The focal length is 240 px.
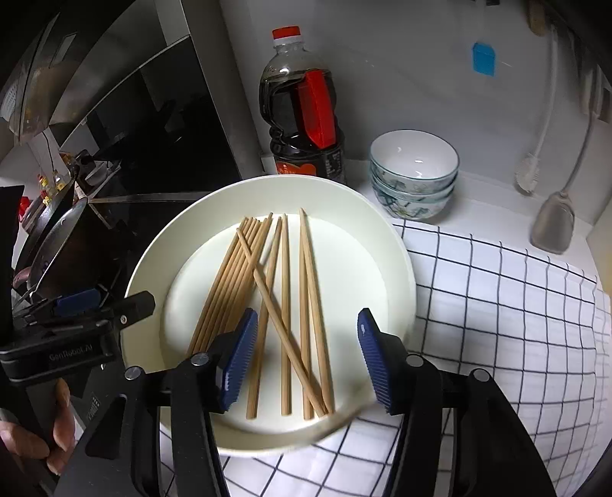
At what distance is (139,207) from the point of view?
482 millimetres

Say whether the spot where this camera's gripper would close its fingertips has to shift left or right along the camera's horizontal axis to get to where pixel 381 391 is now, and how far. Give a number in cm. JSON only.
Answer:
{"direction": "right", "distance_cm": 2.4}

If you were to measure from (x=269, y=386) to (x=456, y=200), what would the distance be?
378 millimetres

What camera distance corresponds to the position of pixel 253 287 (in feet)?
0.83

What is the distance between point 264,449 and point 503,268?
0.32 meters

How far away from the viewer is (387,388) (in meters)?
0.06

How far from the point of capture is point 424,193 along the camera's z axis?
23.9 centimetres

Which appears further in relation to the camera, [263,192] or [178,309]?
[263,192]

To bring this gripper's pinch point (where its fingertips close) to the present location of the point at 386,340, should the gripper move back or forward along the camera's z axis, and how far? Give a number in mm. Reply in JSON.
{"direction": "back", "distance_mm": 44}

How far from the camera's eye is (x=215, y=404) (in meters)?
0.06

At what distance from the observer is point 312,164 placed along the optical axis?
27.4cm

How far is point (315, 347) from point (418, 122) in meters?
0.33

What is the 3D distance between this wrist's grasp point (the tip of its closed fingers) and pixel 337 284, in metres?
0.12

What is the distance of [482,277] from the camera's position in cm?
23.1

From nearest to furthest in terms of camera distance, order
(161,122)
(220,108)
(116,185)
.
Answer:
1. (220,108)
2. (161,122)
3. (116,185)

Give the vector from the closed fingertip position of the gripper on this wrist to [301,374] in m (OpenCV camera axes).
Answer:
(-0.006, 0.061, 0.056)

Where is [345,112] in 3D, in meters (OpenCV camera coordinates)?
(0.058, -0.223, 0.301)

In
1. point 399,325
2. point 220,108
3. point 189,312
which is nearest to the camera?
point 399,325

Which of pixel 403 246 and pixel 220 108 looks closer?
pixel 403 246

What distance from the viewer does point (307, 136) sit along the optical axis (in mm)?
261

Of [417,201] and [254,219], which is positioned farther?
[254,219]

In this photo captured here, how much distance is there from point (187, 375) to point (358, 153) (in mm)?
379

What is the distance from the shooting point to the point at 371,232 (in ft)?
0.77

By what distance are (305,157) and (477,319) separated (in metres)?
0.28

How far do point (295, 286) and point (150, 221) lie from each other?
0.39m

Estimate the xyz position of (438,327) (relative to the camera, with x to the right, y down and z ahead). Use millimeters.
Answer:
(140, 71, 217)

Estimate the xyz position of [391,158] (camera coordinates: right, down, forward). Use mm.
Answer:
(106, -130, 265)
